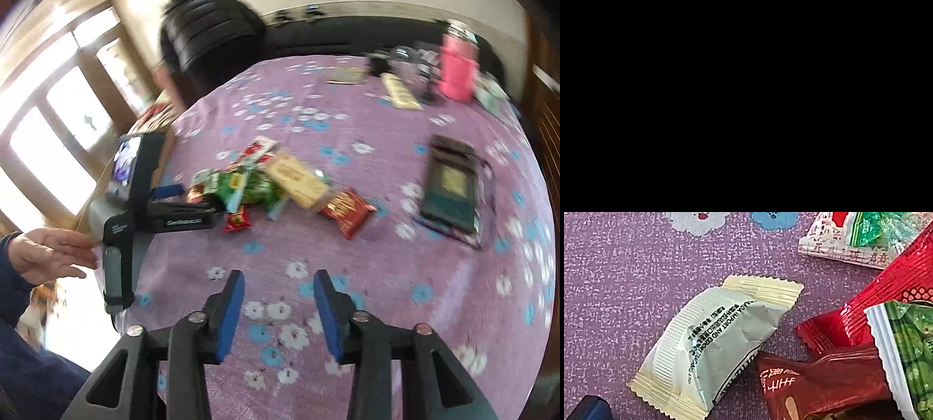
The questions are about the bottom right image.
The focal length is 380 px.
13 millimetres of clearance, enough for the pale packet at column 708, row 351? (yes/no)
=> No.
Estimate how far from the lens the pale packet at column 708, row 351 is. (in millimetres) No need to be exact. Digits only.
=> 106
